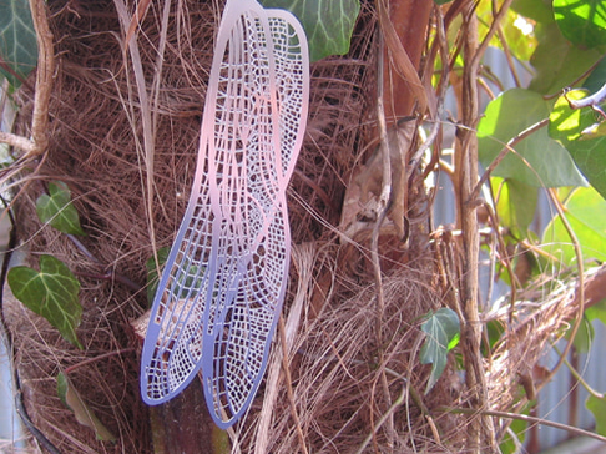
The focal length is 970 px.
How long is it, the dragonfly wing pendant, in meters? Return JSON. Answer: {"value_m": 0.090}
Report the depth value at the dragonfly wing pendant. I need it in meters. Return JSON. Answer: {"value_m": 0.213}
